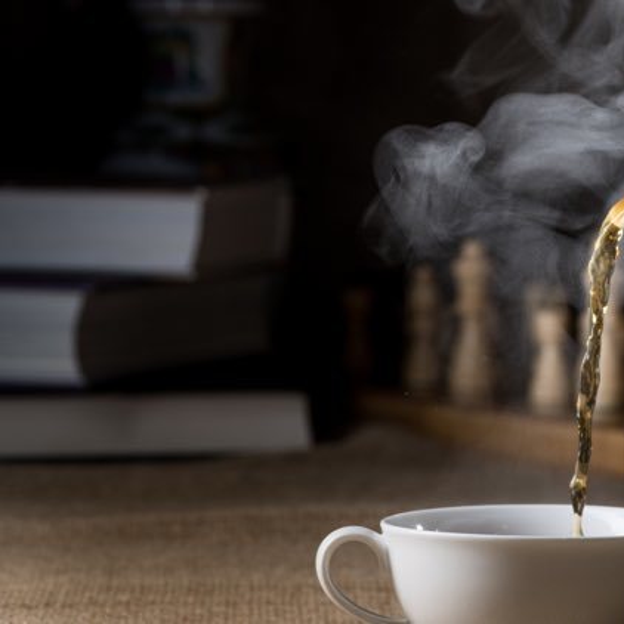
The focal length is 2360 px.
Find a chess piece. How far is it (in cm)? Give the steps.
Location: (472, 327)
Opposite edges: (470, 402), (472, 241)
Size in the image = sqrt((472 - 470)^2 + (402 - 241)^2) = 161 px
Real size: about 9.7 cm
Depth = focal length * real size / size in the image = 2360 * 9.7 / 161 = 142.2 cm
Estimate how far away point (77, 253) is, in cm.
129.4
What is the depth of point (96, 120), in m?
1.508
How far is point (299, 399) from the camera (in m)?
1.308
